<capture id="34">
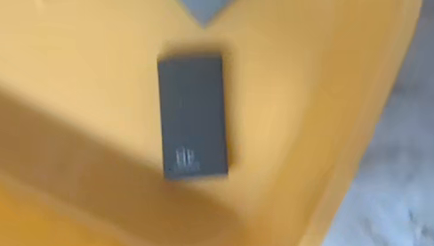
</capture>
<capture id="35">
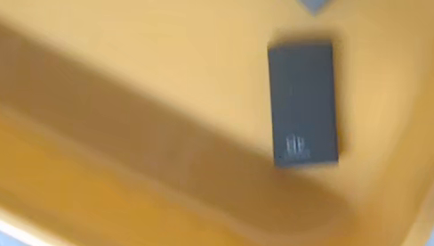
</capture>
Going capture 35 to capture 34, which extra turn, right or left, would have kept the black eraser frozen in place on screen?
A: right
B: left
B
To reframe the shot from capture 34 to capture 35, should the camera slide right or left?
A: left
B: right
A
